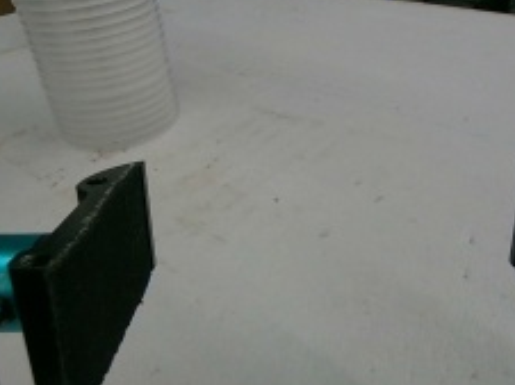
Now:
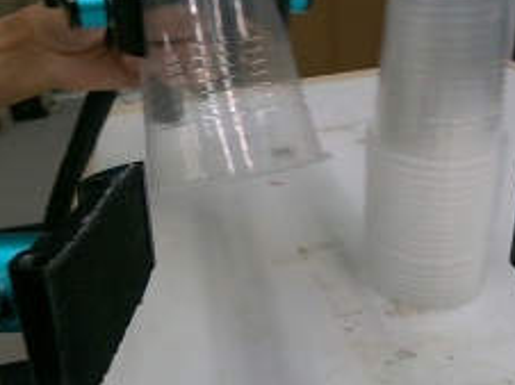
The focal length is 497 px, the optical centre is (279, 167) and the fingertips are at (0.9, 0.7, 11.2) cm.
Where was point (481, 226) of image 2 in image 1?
[158, 49]
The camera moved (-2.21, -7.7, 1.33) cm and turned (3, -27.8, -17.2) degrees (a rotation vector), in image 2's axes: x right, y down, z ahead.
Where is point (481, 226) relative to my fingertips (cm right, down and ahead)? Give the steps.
In image 1: (158, 49)
Lens distortion: small
With the camera's turn undone = (158, 49) rotated by (-3, 27.8, 17.2) degrees = (438, 81)
Shift in y = 81 - 226 = -145 px
Pixels from centre = 81 - 167 = -86 px
Depth = (focal length * move down - pixels from centre * move ahead) / shift = (497 * (-7.7) - (-86) * 1.33) / (-145) = (-3826.9 - (-114.38)) / (-145) = -3712.52 / (-145) = 25.6 cm
Right of the camera = (x - centre x) * depth / focal length = (481 - 279) * 25.6 / 497 = 10.4 cm
Down from the camera = (y - centre y) * depth / focal length = (226 - 167) * 25.6 / 497 = 3.0 cm
Offset = (right, down, depth) - fingertips = (10.4, 3.0, 25.6) - (0.9, 0.7, 11.2) = (9.5, 2.3, 14.4) cm
Between the fingers? no
